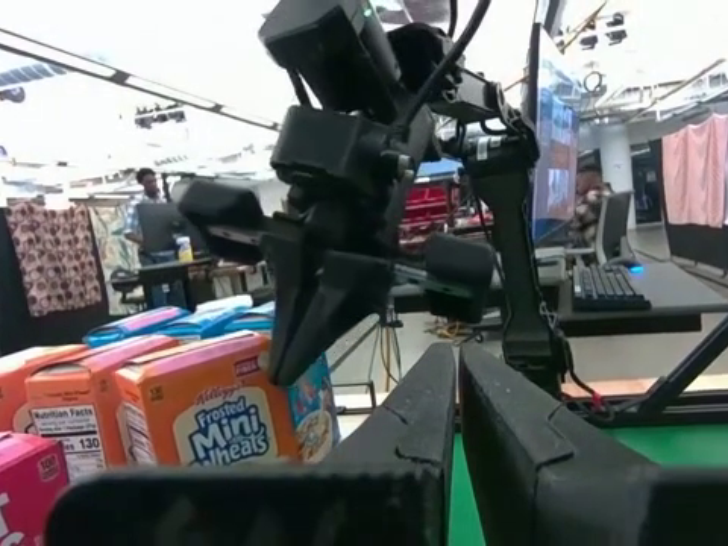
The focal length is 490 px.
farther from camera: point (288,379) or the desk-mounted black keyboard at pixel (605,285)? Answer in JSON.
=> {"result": "desk-mounted black keyboard at pixel (605,285)"}
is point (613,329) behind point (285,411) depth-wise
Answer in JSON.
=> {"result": true}
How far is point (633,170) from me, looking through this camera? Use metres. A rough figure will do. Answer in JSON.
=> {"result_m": 4.9}
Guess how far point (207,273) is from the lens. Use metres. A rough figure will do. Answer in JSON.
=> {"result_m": 4.9}
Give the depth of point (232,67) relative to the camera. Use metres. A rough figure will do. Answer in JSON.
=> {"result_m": 4.7}
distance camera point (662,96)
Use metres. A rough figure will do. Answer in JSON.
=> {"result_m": 4.4}
